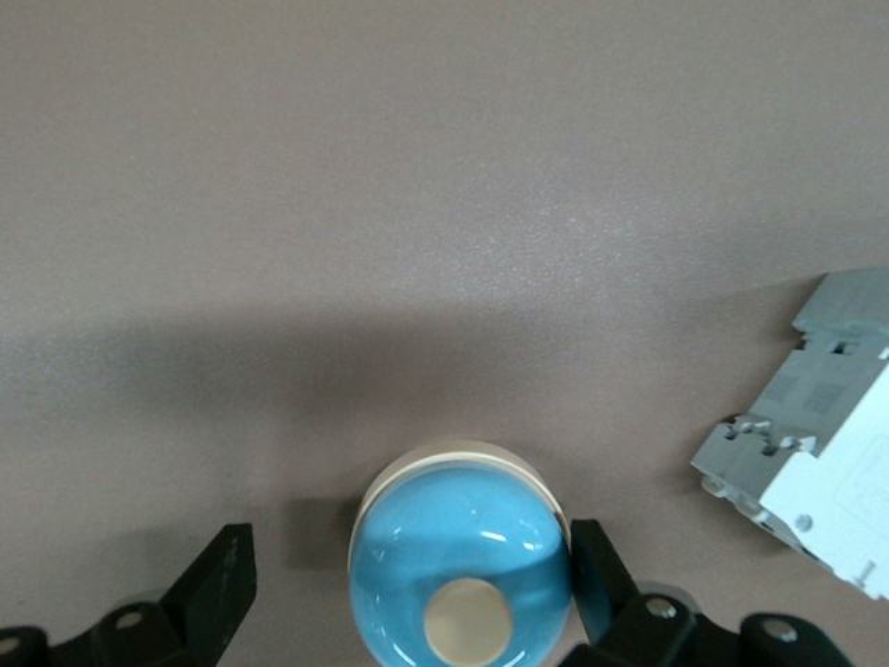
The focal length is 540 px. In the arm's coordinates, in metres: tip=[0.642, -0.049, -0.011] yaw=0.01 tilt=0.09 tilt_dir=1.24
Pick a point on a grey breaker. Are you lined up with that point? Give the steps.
Grey breaker: pixel (820, 459)
Spot straight below the gripper: (412, 531)
Error right in the picture ~ 0.098 m
Error up in the picture ~ 0.030 m
Picture right, in the arm's axes = (cos(yaw), sin(yaw)) = (cos(0.01), sin(0.01)) = (1.000, 0.010)
Picture up, in the arm's axes = (-sin(yaw), cos(yaw)) = (-0.010, 1.000)
Move = error right * picture right + error up * picture up = 0.098 * (1.000, 0.010) + 0.030 * (-0.010, 1.000) = (0.098, 0.031) m
Target = tip + move = (0.642, -0.049) + (0.098, 0.031) = (0.740, -0.018) m
Length of the move = sqrt(0.098**2 + 0.031**2) = 0.103 m
Lined up (within 0.02 m)? 0.103 >= 0.02, so no
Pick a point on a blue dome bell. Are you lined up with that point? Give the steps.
Blue dome bell: pixel (459, 577)
Spot straight below the gripper: (412, 531)
Error right in the picture ~ 0.011 m
Error up in the picture ~ 0.005 m (measured parallel to the ground, though from here the point appears below the landing spot)
Picture right, in the arm's axes = (cos(yaw), sin(yaw)) = (cos(0.01), sin(0.01)) = (1.000, 0.010)
Picture up, in the arm's axes = (-sin(yaw), cos(yaw)) = (-0.010, 1.000)
Move = error right * picture right + error up * picture up = 0.011 * (1.000, 0.010) + 0.005 * (-0.010, 1.000) = (0.011, 0.005) m
Target = tip + move = (0.642, -0.049) + (0.011, 0.005) = (0.653, -0.044) m
Length of the move = sqrt(0.011**2 + 0.005**2) = 0.012 m
Lined up (within 0.02 m)? 0.012 < 0.02, so yes
